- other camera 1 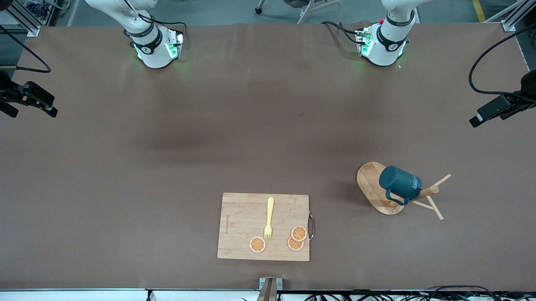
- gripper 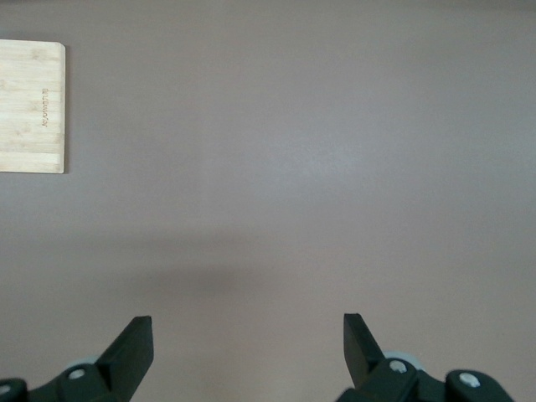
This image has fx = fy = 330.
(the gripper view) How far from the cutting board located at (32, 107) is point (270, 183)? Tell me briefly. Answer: 46.0 centimetres
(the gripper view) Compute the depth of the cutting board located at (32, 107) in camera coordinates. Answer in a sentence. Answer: It's 58.8 centimetres away.
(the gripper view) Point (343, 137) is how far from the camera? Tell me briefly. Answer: About 61.9 centimetres.
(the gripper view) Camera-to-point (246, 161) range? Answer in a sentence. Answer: I'd estimate 61.8 centimetres.
